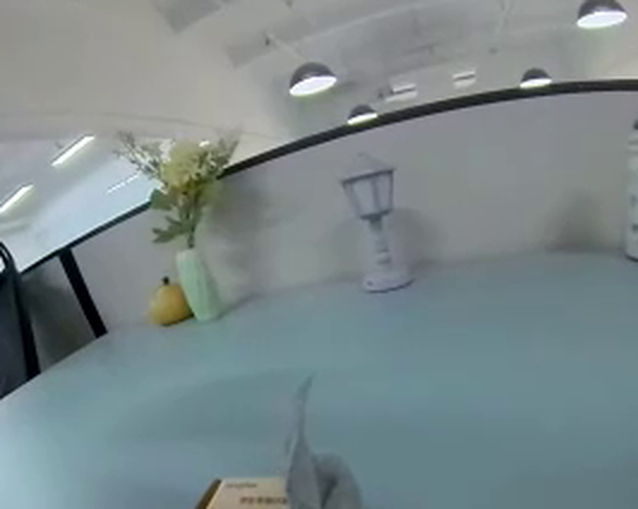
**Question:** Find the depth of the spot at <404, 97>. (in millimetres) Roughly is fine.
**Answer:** 5949 millimetres

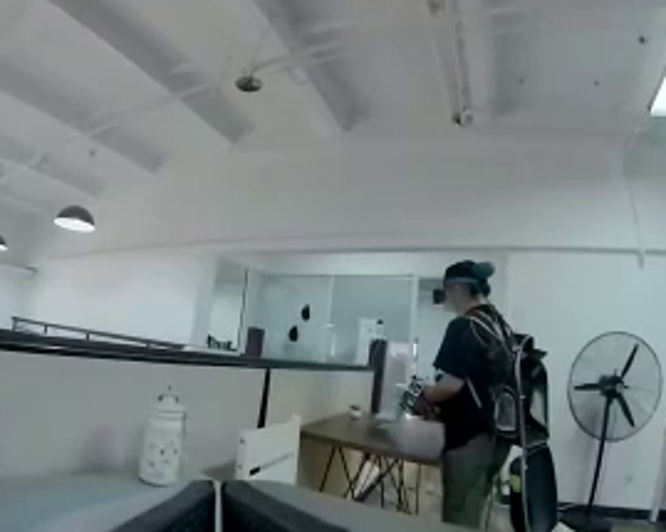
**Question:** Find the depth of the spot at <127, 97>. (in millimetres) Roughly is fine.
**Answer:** 3592 millimetres

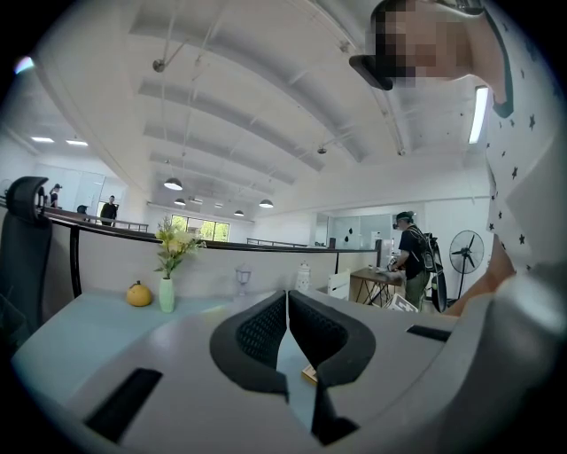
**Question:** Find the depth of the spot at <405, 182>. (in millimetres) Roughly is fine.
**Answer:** 2515 millimetres

